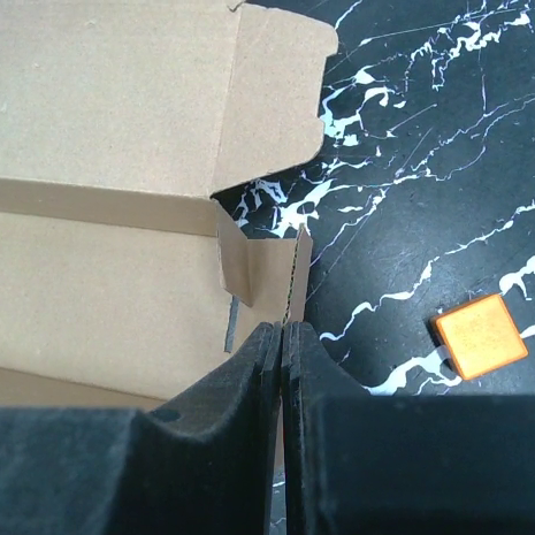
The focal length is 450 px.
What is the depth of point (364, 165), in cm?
23.1
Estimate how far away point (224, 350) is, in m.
0.236
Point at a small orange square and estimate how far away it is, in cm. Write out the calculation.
Location: (479, 335)
Endpoints: (465, 304), (496, 368)
Apparent size = sqrt((496 - 465)^2 + (368 - 304)^2) = 71 px
True size ≈ 2.9 cm
Distance = focal length * true size / apparent size = 450 * 2.9 / 71 = 18.4 cm
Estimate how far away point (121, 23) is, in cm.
20.7
